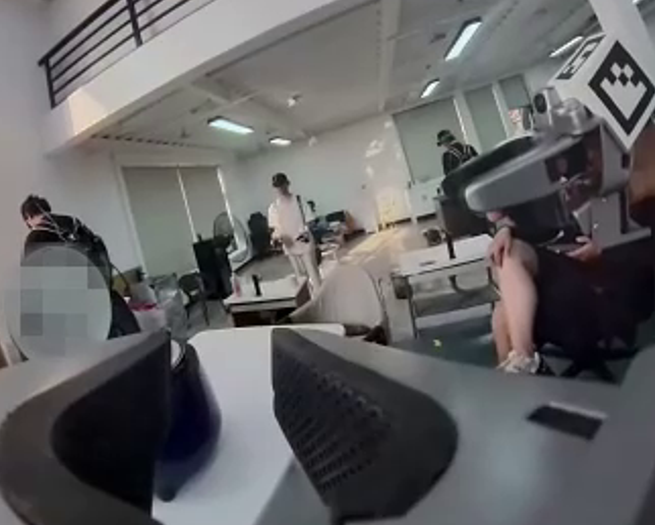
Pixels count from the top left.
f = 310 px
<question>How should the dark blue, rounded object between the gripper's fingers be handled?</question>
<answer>Grip it gently and keep it steady.</answer>
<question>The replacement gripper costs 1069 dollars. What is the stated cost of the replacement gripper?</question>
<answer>1069 dollars</answer>
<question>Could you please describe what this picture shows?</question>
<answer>The picture shows a bright indoor workspace with several people, tables and chairs, seen from behind the two dark fingers of a gripper, with a dark blue object between them.</answer>
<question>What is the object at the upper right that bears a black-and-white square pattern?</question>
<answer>It is a block-shaped visual marker printed with a black-and-white pattern.</answer>
<question>Which of these is closer to the viewer: the spot at (184, 416) or the surface at (326, 25)? Reply in plain English.</question>
<answer>Of the spot at (184, 416) and the surface at (326, 25), the camera is closer to the spot at (184, 416).</answer>
